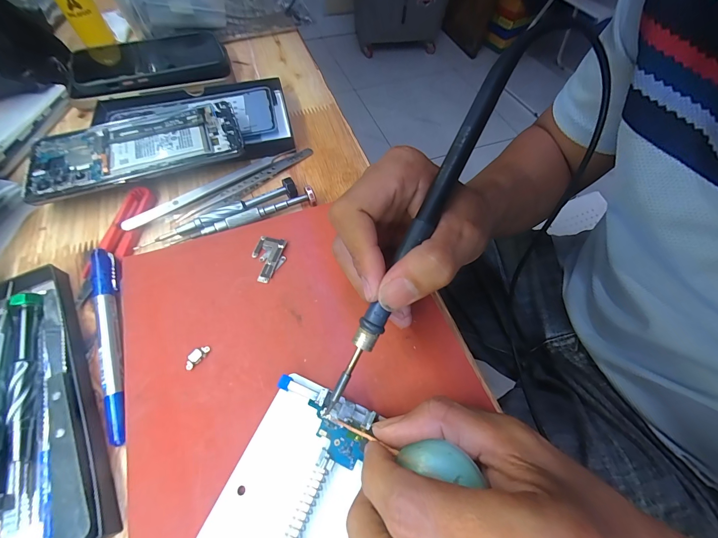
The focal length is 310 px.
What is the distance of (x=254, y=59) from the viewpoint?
369mm

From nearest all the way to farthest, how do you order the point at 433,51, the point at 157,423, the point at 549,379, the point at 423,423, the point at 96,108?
the point at 423,423, the point at 157,423, the point at 96,108, the point at 549,379, the point at 433,51

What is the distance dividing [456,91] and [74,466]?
1.721 meters

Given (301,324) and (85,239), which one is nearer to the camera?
(301,324)

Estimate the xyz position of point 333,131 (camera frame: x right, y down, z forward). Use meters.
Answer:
(-0.025, -0.138, 0.308)

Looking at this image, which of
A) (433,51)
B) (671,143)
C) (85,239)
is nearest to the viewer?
(671,143)

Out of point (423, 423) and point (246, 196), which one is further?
point (246, 196)

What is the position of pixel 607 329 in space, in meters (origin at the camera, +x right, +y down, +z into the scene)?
(0.235, 0.057, 0.290)

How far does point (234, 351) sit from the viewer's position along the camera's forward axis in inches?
7.52

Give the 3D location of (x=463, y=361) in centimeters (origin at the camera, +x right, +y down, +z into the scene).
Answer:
(6.5, 5.8, 19.3)

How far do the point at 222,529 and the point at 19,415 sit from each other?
0.411 feet

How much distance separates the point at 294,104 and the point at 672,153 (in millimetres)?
322

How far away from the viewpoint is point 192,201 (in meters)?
0.248

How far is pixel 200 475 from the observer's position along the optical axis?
15.7 cm

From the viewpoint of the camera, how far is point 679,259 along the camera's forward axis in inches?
8.89

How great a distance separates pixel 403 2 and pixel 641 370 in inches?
59.17

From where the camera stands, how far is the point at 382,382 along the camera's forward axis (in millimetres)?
185

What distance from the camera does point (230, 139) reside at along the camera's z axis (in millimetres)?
267

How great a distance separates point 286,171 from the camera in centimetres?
27.9

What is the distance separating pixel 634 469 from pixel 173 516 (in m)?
0.354

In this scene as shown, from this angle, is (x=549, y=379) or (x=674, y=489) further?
(x=549, y=379)

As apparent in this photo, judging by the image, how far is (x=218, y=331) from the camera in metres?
0.198

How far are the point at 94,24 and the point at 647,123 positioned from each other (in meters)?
0.555
